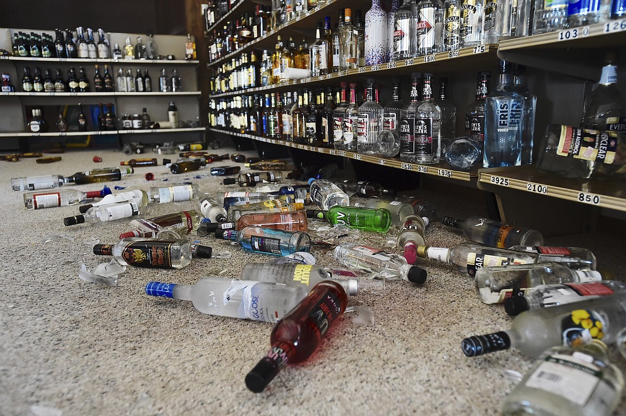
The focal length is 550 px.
> Relative to the camera, is the bottle with red liquid at column 299, row 332 farther off than the bottle with gold label at column 148, row 252?
a: No
b: Yes
a
> Is the distance from the camera to the green liquid bottle at column 356, row 217 smaller than the distance from the camera to the black bottle cap at column 486, row 343?
a: No
b: Yes
a
> the depth at the blue-labeled bottle at column 504, row 122?
a: 1.47 m
b: 6.90 m
c: 0.68 m
d: 3.18 m
a
> From this vantage point, how far off is the surface at column 243, row 247?
a: 1.00 m
b: 2.24 m
c: 1.50 m
d: 3.34 m
c
> From this vantage point, how far off is the surface at column 548, row 79?
a: 0.37 m
b: 1.68 m
c: 0.79 m
b
> In this picture, how far from the camera is the surface at column 537, row 205?
a: 5.17 m
b: 9.52 m
c: 1.53 m
d: 2.81 m
c
